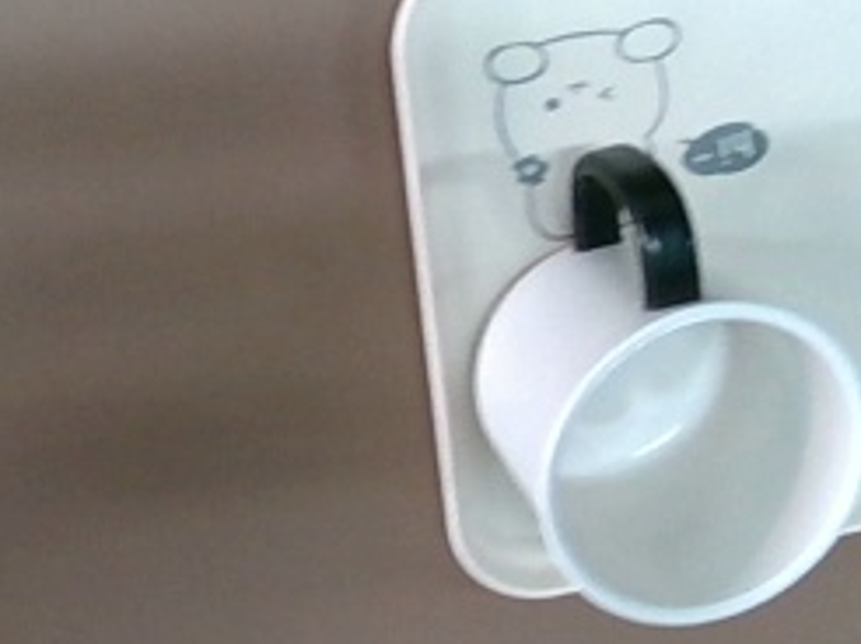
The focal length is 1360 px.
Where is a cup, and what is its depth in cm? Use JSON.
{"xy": [680, 432], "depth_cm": 45.9}
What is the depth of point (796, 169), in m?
0.430
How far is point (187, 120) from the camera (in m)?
0.394
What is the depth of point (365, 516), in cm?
45.0
